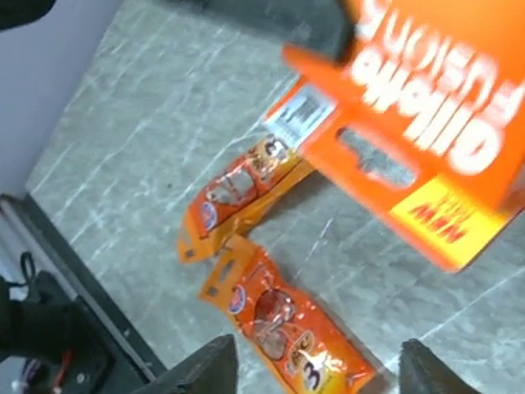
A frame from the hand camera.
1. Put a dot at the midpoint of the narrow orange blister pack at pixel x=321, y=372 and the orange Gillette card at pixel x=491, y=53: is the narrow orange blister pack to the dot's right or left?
left
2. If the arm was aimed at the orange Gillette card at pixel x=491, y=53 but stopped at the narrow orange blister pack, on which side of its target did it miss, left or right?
left
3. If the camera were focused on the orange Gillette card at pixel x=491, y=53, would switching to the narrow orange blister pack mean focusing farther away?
yes
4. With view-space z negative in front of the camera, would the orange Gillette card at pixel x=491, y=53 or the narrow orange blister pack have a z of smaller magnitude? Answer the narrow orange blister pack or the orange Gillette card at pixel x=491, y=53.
the orange Gillette card
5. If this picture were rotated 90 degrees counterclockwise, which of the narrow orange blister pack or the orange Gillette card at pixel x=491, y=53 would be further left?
the orange Gillette card
